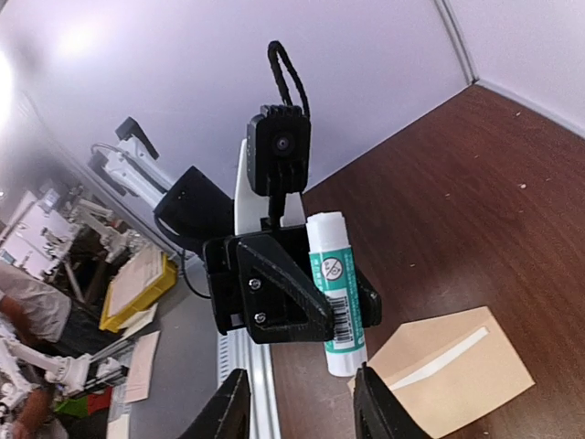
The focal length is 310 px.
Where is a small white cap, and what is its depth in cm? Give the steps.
Location: (325, 228)
Edges: (324, 213), (330, 251)
Apparent size = √((330 - 324)² + (251 - 213)²) = 38 px
True size ≈ 1.7 cm
Depth = focal length × true size / apparent size = 310 × 1.7 / 38 = 13.9 cm
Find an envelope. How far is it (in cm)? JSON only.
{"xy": [452, 368], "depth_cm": 32.8}
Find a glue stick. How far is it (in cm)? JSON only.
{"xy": [332, 256], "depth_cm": 13.3}
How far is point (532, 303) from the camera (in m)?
0.312
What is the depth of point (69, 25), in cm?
47.8
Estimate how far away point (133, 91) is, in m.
0.614
